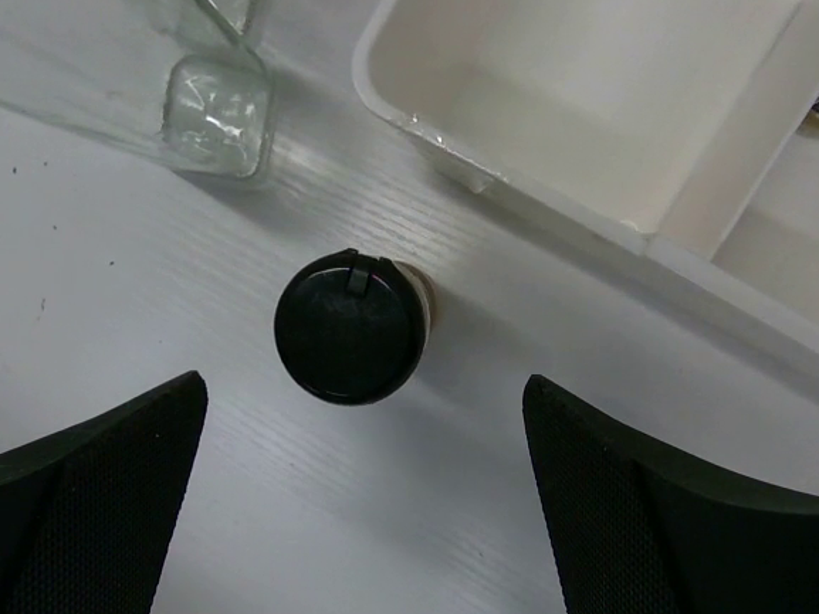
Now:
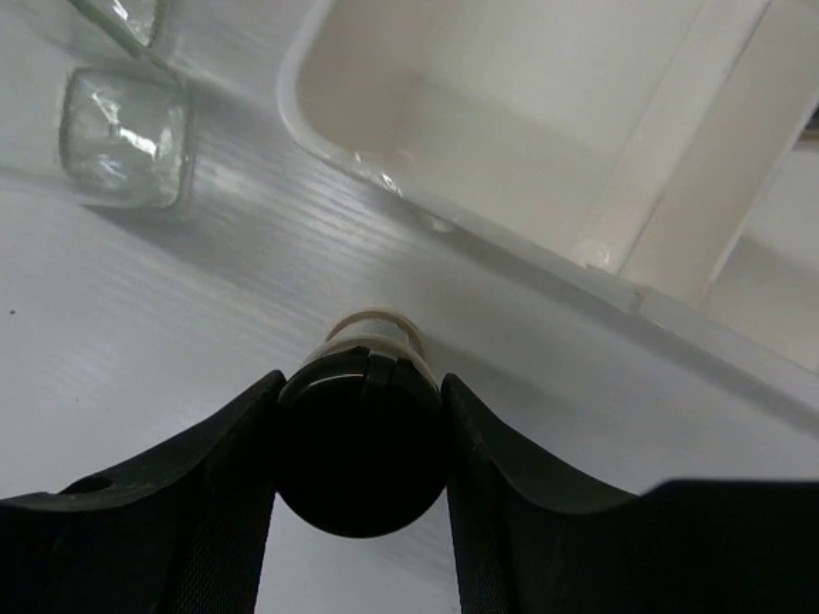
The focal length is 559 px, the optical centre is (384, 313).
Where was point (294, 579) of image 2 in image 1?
[337, 514]
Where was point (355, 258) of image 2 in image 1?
[408, 227]
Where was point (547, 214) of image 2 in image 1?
[583, 193]
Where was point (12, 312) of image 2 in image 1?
[111, 263]
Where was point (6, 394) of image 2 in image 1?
[101, 333]
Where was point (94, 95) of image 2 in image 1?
[189, 82]
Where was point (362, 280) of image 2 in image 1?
[413, 246]
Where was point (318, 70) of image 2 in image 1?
[386, 48]
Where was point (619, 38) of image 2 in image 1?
[657, 36]
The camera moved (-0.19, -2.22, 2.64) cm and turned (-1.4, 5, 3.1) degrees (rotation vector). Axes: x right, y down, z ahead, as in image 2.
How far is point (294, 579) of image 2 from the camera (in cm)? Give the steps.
In image 1: (337, 514)
Lens distortion: small
With the camera's turn undone = (337, 514) rotated by (1.4, -5, -3.1) degrees = (299, 504)
Parallax in y = 504 - 579 = -75 px
Pixels from centre = 504 - 313 = 191 px
Depth = (focal length × move down - pixels from centre × move ahead) / parallax = (559 × (-2.22) - 191 × 2.64) / (-75) = (-1240.98 - 504.24) / (-75) = -1745.22 / (-75) = 23.3 cm
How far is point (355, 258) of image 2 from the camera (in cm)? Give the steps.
In image 1: (408, 227)
Lens distortion: small
With the camera's turn undone = (408, 227) rotated by (1.4, -5, -3.1) degrees = (354, 213)
Parallax in y = 213 - 258 = -45 px
Pixels from centre = 213 - 313 = -100 px
Depth = (focal length × move down - pixels from centre × move ahead) / parallax = (559 × (-2.22) - (-100) × 2.64) / (-45) = (-1240.98 - (-264)) / (-45) = -976.98 / (-45) = 21.7 cm
